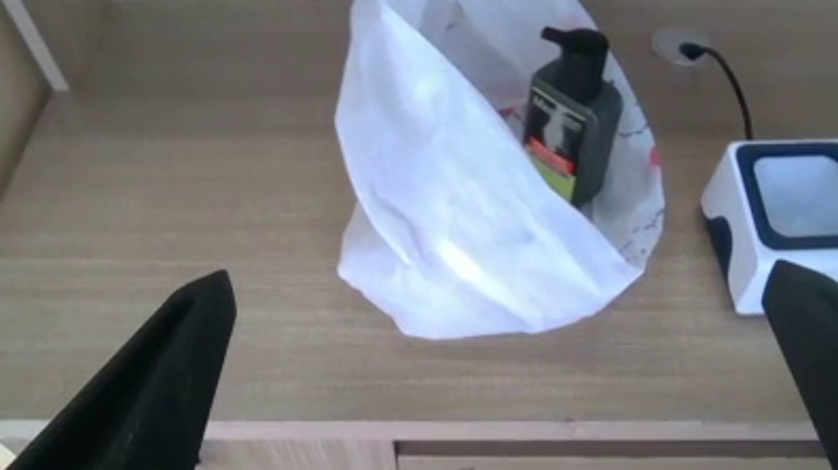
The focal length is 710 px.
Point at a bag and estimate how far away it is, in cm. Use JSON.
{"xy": [453, 202], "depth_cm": 41.5}
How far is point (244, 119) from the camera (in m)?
0.581
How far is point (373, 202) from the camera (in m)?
0.444
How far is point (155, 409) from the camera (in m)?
0.097
